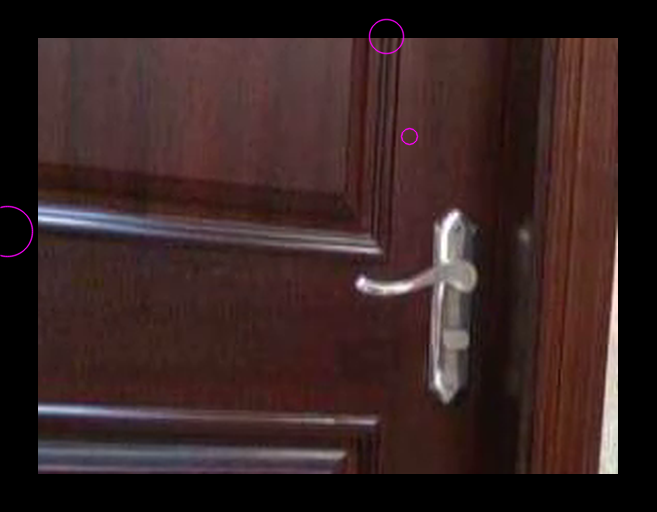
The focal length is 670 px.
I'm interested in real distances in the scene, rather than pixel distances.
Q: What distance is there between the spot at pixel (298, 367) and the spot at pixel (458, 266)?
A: 17.7 cm
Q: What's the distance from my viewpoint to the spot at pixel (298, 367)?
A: 67.1 cm
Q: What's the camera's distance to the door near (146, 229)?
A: 66.3 cm
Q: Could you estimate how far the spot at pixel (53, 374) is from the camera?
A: 65.8 cm
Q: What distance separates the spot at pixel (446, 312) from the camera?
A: 66.6 cm
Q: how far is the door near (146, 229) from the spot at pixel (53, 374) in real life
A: 12.9 cm
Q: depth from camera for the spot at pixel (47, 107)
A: 66.2 cm
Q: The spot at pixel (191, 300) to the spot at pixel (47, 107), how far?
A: 17.9 cm
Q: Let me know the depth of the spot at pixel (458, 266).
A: 66.8 cm
